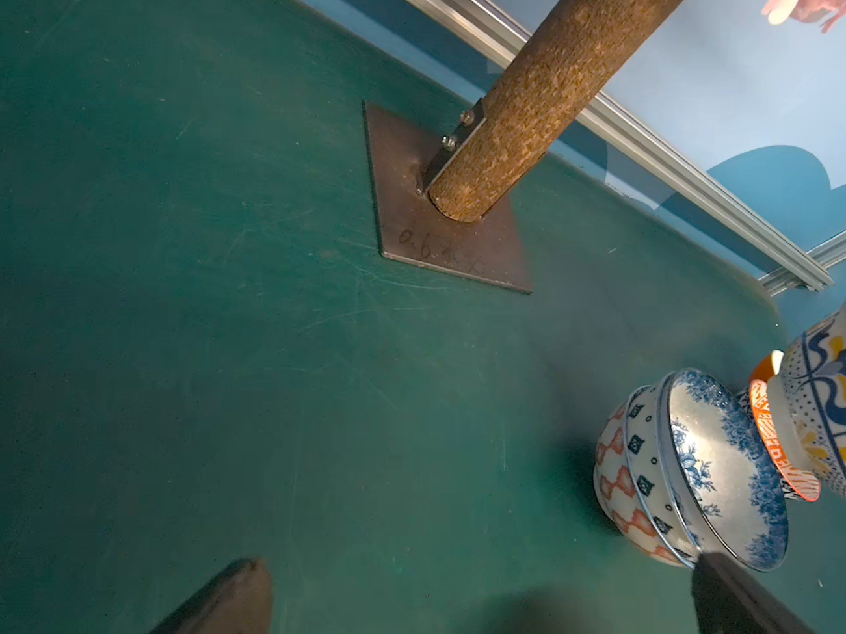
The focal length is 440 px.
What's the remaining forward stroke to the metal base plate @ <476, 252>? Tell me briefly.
About 25.6 centimeters.

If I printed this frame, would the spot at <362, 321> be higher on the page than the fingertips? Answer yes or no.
Yes.

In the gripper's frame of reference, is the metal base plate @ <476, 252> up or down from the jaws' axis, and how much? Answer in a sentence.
You'd move 2.8 centimeters down.

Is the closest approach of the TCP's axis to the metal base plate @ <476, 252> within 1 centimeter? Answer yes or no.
no

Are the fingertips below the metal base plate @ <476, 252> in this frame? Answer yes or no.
Yes.

